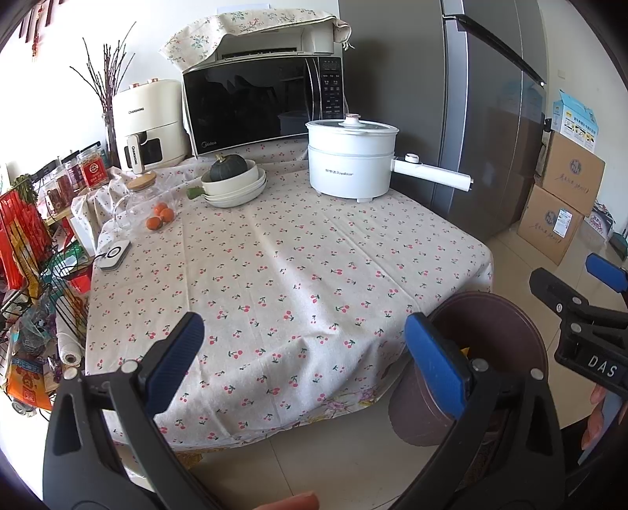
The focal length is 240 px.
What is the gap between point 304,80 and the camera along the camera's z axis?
21.87 inches

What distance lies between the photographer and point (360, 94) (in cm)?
77.6

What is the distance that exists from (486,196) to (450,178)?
0.339m

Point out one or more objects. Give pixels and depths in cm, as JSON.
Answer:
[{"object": "counter", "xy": [291, 275], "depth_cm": 37.0}, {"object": "microwave", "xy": [263, 102], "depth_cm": 56.4}, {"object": "white pot", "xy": [349, 161], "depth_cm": 50.1}]

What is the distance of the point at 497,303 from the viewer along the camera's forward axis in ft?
1.053

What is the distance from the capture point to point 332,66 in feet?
1.788

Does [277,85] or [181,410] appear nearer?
[181,410]

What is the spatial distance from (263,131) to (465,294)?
0.624 m

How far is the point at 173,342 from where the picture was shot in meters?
0.079

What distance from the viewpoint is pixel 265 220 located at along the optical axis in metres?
0.508

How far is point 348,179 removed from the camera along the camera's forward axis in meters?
0.527

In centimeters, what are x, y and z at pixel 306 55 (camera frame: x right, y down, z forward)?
(0.8, -53.5, 51.9)

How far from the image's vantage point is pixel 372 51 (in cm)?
60.5

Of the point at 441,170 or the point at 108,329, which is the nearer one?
the point at 108,329

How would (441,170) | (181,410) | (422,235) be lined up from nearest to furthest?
(181,410)
(422,235)
(441,170)

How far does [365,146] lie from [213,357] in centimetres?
48.2

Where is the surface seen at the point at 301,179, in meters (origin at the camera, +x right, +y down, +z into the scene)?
(-0.008, -0.197, 0.686)

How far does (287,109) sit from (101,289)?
642 millimetres
